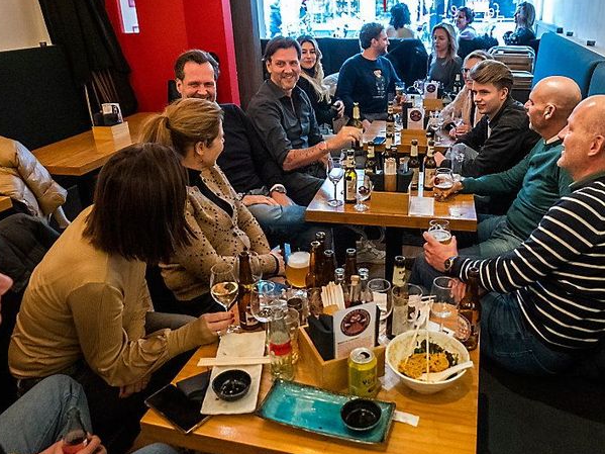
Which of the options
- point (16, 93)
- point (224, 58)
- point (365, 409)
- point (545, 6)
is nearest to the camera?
point (365, 409)

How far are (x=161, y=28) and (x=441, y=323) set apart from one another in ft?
14.6

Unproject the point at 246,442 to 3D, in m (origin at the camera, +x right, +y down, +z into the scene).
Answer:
(-0.13, 0.53, 1.27)

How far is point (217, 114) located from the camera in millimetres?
2227

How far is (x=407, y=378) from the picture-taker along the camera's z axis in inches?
52.1

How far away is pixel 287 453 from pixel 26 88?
13.7 feet

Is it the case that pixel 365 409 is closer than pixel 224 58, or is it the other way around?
pixel 365 409

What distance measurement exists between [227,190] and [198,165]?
317mm

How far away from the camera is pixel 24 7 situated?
15.1ft

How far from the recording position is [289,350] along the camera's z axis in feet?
4.83

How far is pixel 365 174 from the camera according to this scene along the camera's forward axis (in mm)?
2814

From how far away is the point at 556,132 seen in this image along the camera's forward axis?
2528 mm

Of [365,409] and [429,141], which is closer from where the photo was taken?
[365,409]

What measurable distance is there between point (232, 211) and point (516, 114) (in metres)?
1.93

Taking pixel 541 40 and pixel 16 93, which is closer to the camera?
pixel 16 93

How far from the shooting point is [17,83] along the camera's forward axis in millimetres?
4250

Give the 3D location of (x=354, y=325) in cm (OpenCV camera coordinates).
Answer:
(14, 26, 134)

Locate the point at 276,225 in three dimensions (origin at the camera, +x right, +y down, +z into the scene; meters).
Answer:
(-0.15, -0.01, 2.98)

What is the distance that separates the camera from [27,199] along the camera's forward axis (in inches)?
124

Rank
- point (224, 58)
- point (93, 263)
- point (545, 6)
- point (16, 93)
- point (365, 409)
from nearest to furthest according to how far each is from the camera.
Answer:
point (365, 409)
point (93, 263)
point (16, 93)
point (224, 58)
point (545, 6)

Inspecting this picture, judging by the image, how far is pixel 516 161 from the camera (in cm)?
319

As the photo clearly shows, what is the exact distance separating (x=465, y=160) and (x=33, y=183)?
9.31ft

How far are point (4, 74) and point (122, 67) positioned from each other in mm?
1129
